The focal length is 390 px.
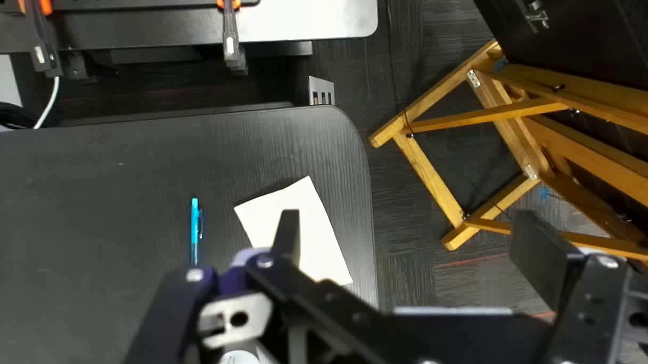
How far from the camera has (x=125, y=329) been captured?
518mm

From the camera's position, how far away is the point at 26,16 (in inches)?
17.63

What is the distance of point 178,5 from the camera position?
0.475 m

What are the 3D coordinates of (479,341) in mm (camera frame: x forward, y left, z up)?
(86, -34, -35)

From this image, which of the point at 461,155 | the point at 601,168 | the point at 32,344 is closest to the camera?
the point at 32,344

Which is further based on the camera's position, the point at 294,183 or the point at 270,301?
the point at 294,183

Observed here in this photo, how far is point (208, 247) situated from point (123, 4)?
31.2cm

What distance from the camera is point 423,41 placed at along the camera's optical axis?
1556 mm

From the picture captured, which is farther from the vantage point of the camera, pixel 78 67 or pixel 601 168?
pixel 601 168

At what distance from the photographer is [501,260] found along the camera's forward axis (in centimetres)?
177.6

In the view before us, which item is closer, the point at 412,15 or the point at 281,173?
the point at 281,173

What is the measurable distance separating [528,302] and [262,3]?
1885 millimetres

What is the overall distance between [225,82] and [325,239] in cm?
102.3

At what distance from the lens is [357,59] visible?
4.982 feet

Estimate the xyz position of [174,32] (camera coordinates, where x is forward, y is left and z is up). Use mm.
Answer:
(488, 186, 186)

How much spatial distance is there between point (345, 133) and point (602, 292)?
445 mm

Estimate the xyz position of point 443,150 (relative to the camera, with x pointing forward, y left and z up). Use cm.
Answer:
(165.7, -50.9, 13.3)

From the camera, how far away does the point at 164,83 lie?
1.363 metres

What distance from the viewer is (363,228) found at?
55.5 cm

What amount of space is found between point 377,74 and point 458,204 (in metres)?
0.653

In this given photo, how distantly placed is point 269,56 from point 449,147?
83.0 cm

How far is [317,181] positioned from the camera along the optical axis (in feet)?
1.740

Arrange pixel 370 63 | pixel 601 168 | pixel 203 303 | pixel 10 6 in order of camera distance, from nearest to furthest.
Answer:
1. pixel 203 303
2. pixel 10 6
3. pixel 601 168
4. pixel 370 63
